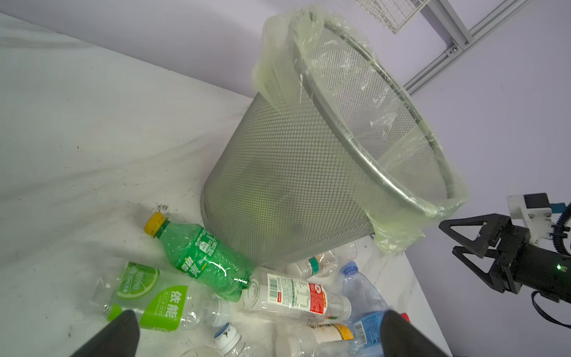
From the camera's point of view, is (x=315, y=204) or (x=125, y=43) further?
(x=125, y=43)

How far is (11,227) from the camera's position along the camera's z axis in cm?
23.5

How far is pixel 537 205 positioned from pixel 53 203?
0.70 meters

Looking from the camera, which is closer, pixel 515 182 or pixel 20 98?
pixel 20 98

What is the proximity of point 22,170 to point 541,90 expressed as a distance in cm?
102.4

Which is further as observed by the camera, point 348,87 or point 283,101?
point 348,87

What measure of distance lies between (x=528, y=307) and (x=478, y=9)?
699 millimetres

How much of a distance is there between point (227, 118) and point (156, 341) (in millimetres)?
418

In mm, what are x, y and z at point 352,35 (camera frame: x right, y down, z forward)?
(92, -188, 359)

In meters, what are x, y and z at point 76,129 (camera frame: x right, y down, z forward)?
(-0.310, -0.068, 0.328)

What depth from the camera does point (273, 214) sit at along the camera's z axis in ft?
0.93

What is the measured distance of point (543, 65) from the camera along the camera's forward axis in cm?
65.2

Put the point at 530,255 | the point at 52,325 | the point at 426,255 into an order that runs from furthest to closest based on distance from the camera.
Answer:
the point at 426,255 > the point at 530,255 > the point at 52,325

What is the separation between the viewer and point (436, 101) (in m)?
0.81

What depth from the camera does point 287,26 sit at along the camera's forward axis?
0.23m

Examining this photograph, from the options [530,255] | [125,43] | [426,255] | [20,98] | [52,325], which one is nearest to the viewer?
[52,325]

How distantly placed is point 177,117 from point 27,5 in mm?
277

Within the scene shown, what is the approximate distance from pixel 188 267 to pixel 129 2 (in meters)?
0.44

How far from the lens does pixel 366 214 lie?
0.772ft

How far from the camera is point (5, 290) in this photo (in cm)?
21.1

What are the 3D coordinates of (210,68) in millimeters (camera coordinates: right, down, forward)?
(-181, -242, 565)

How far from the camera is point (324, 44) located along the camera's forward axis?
0.35 metres

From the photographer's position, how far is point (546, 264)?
0.37 metres
